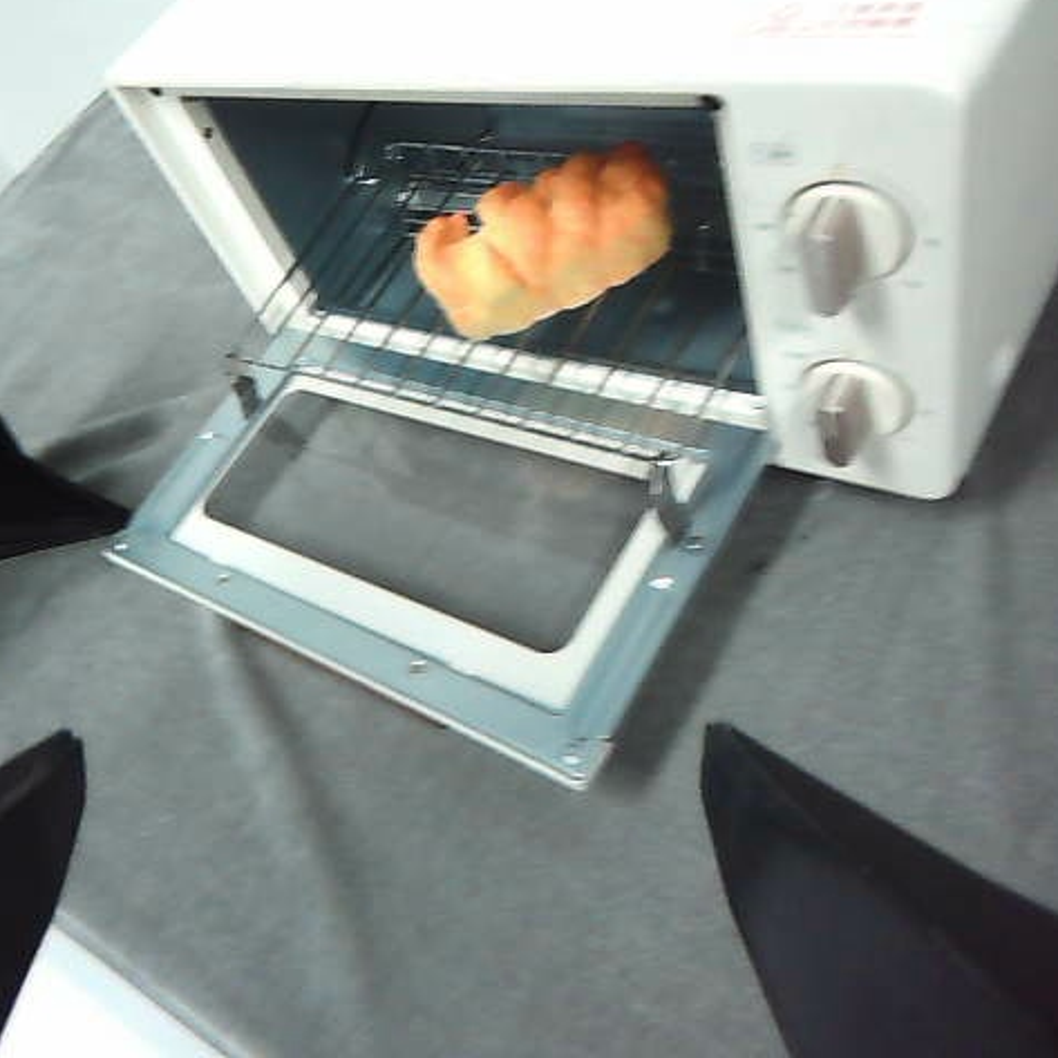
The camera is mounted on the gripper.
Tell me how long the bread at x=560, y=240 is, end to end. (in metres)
approximately 0.105 metres

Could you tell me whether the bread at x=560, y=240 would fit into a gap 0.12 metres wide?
yes

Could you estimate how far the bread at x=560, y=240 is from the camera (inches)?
approximately 15.9 inches

